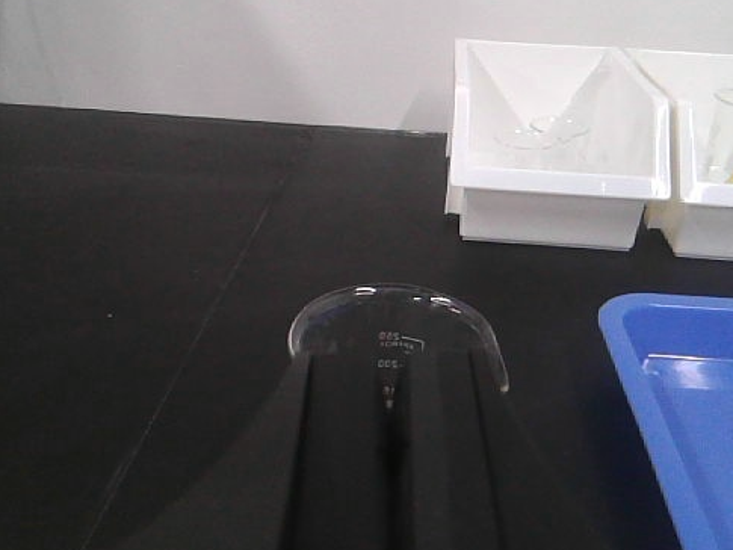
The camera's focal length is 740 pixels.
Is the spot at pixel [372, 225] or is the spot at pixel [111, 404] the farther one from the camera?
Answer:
The spot at pixel [372, 225]
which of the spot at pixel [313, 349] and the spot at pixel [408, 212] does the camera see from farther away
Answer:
The spot at pixel [408, 212]
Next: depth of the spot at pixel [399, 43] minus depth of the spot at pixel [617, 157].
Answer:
Around 18.5 cm
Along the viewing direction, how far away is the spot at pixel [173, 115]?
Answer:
Around 80.7 cm
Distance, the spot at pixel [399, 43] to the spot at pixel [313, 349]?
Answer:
Around 51.3 cm
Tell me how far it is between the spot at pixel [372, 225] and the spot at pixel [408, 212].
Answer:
Around 4.0 cm
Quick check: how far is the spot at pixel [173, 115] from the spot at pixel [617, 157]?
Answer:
Around 48.0 cm
